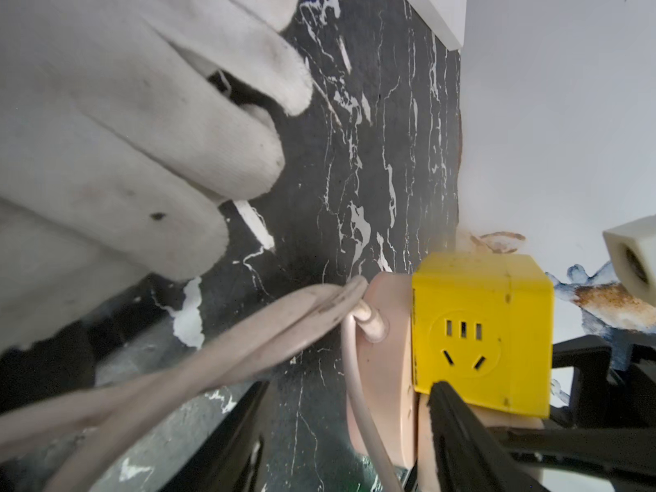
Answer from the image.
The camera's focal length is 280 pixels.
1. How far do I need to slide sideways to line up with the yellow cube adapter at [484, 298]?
Right by 5.7 centimetres.
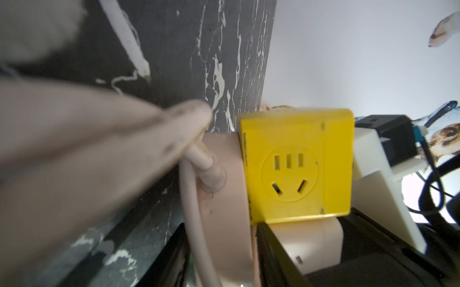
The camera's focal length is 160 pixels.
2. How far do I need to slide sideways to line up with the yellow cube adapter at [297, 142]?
Right by 3.5 centimetres.
